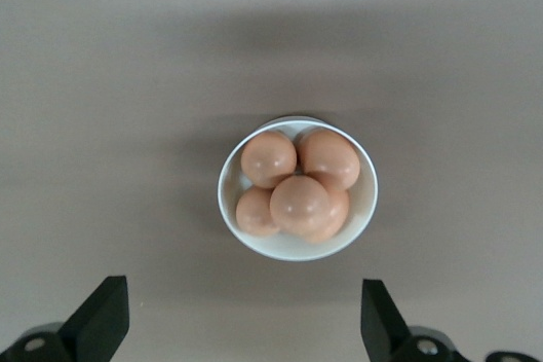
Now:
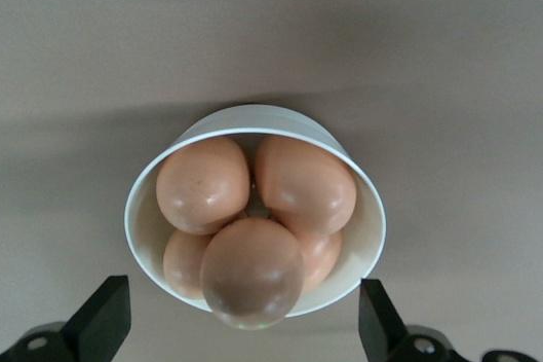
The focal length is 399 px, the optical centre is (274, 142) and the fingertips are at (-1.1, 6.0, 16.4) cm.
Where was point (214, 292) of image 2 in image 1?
[281, 212]
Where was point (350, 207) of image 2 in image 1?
[356, 172]
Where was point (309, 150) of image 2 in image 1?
[334, 138]
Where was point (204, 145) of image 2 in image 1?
[272, 133]
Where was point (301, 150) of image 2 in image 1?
[329, 138]
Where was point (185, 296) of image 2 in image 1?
[251, 234]
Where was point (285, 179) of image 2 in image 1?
[319, 154]
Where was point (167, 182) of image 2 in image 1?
[250, 153]
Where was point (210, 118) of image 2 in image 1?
[274, 121]
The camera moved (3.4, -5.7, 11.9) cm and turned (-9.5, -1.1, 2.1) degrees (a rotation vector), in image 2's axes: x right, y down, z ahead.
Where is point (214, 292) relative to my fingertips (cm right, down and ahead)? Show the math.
Match in image 1: (281, 212)
Lens distortion: small
Corrected for the turn = (281, 212) rotated by (9.5, 1.1, -2.1) degrees = (290, 145)
Disparity in y = 145 - 292 = -147 px
Pixels from centre = 145 - 142 = 3 px
Depth = (focal length × move down - pixels from centre × move ahead) / disparity = (399 × (-5.7) - 3 × 11.9) / (-147) = (-2274.3 - 35.7) / (-147) = -2310 / (-147) = 15.7 cm
Right of the camera = (x - centre x) × depth / focal length = (214 - 274) × 15.7 / 399 = -2.4 cm
Down from the camera = (y - centre y) × depth / focal length = (292 - 142) × 15.7 / 399 = 5.9 cm
Offset = (right, down, depth) - fingertips = (-2.4, 5.9, 15.7) - (-1.1, 6.0, 16.4) = (-1.3, -0.1, -0.7) cm
Between the fingers? yes
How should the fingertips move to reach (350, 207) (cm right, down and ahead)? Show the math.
Match in image 1: (356, 172)
Lens distortion: small
Corrected for the turn = (356, 172) rotated by (9.5, 1.1, -2.1) degrees = (364, 102)
Disparity in y = 102 - 207 = -105 px
Pixels from centre = 102 - 142 = -40 px
Depth = (focal length × move down - pixels from centre × move ahead) / disparity = (399 × (-5.7) - (-40) × 11.9) / (-105) = (-2274.3 - (-476)) / (-105) = -1798.3 / (-105) = 17.1 cm
Right of the camera = (x - centre x) × depth / focal length = (350 - 274) × 17.1 / 399 = 3.3 cm
Down from the camera = (y - centre y) × depth / focal length = (207 - 142) × 17.1 / 399 = 2.8 cm
Offset = (right, down, depth) - fingertips = (3.3, 2.8, 17.1) - (-1.1, 6.0, 16.4) = (4.4, -3.2, 0.7) cm
Between the fingers? no
